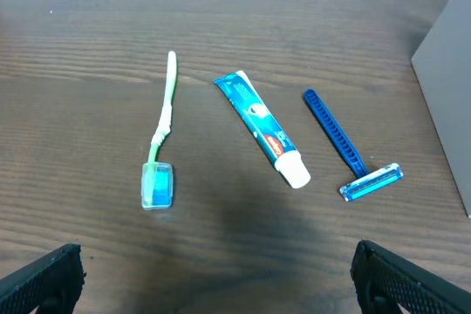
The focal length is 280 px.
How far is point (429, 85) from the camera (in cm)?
27.0
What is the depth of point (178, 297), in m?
0.182
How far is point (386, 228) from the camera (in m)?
0.205
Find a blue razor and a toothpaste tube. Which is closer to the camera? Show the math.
Blue razor: at (372, 181), depth ~ 21.4 cm
Toothpaste tube: at (235, 85), depth ~ 27.0 cm
Depths: 21.4 < 27.0
Closer to the camera: blue razor
